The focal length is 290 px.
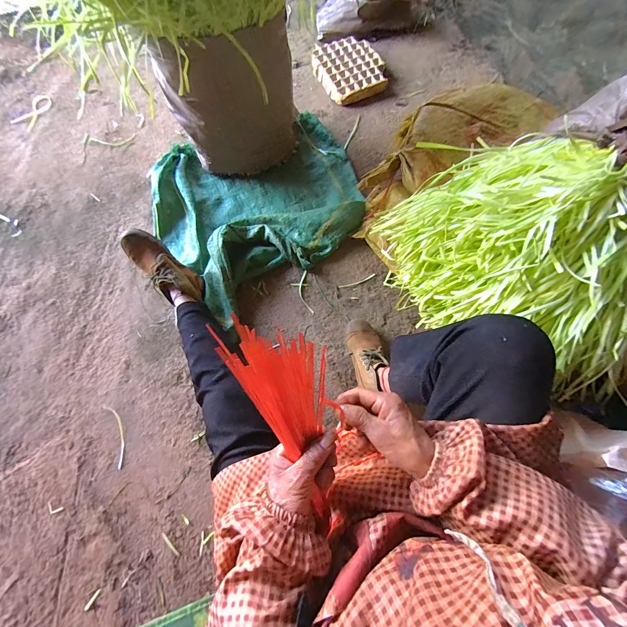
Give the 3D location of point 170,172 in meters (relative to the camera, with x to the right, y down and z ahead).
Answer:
(-0.441, -0.435, 0.886)

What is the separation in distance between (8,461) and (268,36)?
114.9cm

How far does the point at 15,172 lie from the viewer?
2.992 ft

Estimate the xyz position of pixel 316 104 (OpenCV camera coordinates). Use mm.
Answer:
(12, -762, 1046)

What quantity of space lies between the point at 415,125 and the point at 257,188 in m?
0.49

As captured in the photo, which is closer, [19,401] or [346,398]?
[346,398]

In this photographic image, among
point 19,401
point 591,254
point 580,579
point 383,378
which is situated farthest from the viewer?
point 19,401

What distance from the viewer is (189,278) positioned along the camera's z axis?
2.380ft

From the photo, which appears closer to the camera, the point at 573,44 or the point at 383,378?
the point at 383,378

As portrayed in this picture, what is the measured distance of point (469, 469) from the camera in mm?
270

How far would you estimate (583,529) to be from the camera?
272 millimetres

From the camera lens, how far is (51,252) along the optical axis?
0.83 metres

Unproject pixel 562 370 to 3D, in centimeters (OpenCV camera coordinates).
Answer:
(36.3, 8.3, 41.8)

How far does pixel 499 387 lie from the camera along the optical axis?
335mm

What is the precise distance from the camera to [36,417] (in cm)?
71.5

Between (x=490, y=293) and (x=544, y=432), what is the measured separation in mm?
210

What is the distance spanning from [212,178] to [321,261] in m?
0.46

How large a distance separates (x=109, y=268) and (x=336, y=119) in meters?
0.90

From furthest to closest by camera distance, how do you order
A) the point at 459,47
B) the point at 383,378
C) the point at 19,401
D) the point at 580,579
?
the point at 459,47 → the point at 19,401 → the point at 383,378 → the point at 580,579

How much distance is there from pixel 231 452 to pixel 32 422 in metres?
0.60

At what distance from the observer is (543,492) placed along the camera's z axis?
10.90 inches

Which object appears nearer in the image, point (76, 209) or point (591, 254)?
point (591, 254)

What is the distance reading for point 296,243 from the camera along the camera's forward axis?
2.712ft
